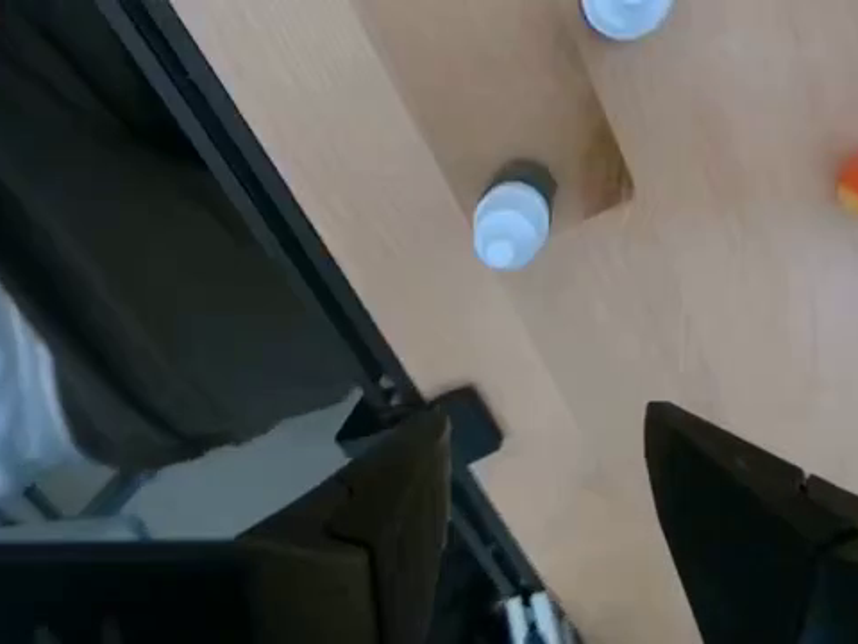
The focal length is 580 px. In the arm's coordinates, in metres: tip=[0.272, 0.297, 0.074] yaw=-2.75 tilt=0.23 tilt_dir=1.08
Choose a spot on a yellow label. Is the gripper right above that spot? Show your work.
Yellow label: pixel (855, 203)
Where the gripper would land: (572, 271)
Error right in the image ≈ 0.069 m
Error up in the image ≈ 0.027 m
Image right, in the arm's axes = (cos(yaw), sin(yaw)) = (cos(-2.75), sin(-2.75)) = (-0.924, -0.382)
Image up, in the arm's axes = (-sin(yaw), cos(yaw)) = (0.382, -0.924)
Move = error right × image right + error up × image up = 0.069 × (-0.924, -0.382) + 0.027 × (0.382, -0.924) = (-0.053, -0.051) m
New position = tip + move = (0.272, 0.297) + (-0.053, -0.051) = (0.219, 0.246) m
Length of the move = √((-0.053)² + (-0.051)²) = 0.074 m
Lined up (within 0.02 m)? 0.074 ≥ 0.02, so no
